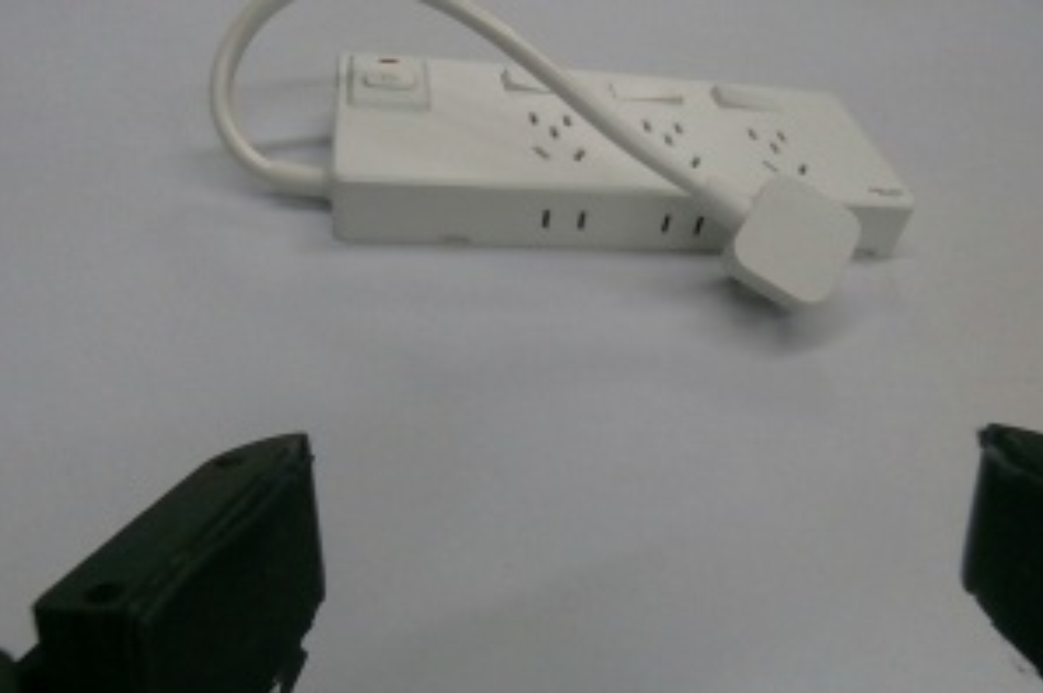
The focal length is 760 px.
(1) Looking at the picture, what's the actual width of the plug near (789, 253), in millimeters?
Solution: 35 millimeters
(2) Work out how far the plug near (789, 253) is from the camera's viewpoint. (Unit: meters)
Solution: 0.242 meters
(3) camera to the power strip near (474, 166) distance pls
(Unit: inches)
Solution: 10.0 inches
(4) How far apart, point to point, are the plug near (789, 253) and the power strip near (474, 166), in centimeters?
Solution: 10.8 centimeters
